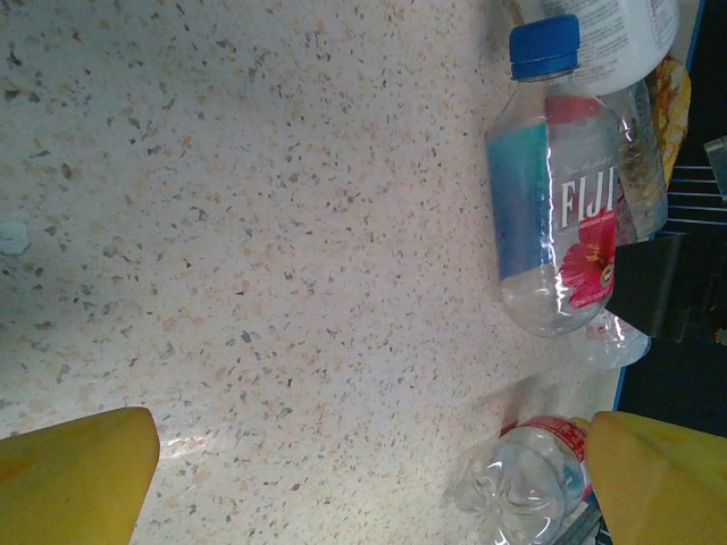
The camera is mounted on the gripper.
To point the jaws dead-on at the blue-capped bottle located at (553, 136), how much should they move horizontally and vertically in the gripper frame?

It's 0.086 m right and 0.035 m up.

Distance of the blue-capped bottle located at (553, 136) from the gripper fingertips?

0.175 m away.

